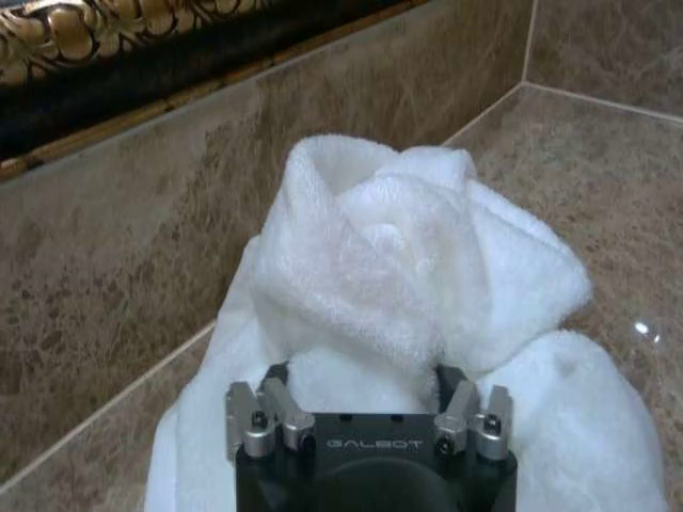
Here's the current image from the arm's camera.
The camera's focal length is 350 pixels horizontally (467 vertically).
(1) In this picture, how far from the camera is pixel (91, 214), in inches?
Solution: About 8.0 inches.
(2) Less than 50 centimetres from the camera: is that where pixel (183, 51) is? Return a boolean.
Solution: true
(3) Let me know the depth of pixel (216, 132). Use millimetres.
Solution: Maybe 239 millimetres.
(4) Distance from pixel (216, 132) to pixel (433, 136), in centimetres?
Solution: About 24.8 centimetres.
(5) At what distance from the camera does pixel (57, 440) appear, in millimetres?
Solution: It's roughly 224 millimetres from the lens.
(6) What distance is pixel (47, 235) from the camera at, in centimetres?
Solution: It's 19.2 centimetres away.
